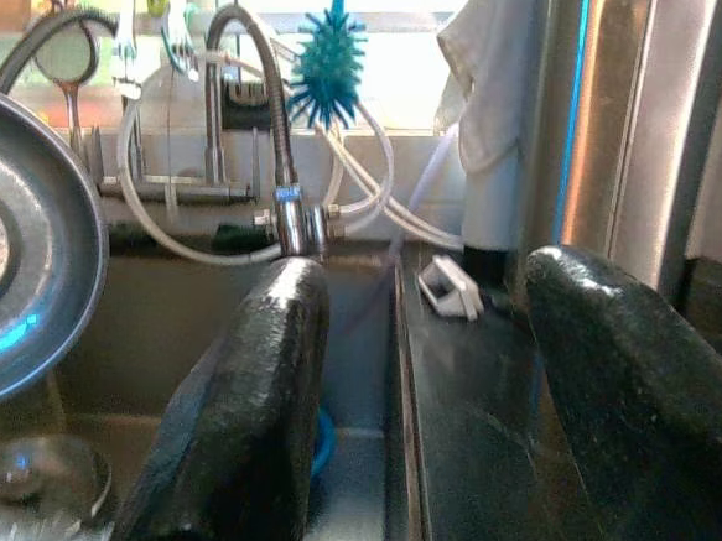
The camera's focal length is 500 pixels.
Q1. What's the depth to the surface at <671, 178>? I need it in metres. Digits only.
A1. 0.314

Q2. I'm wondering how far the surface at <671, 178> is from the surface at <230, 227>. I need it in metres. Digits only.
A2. 0.436

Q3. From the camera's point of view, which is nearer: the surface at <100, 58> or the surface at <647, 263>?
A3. surface at <647, 263>

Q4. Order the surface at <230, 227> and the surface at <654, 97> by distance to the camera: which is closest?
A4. surface at <654, 97>

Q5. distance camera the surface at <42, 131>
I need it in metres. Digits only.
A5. 0.304

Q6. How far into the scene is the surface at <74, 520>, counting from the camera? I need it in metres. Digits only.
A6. 0.451

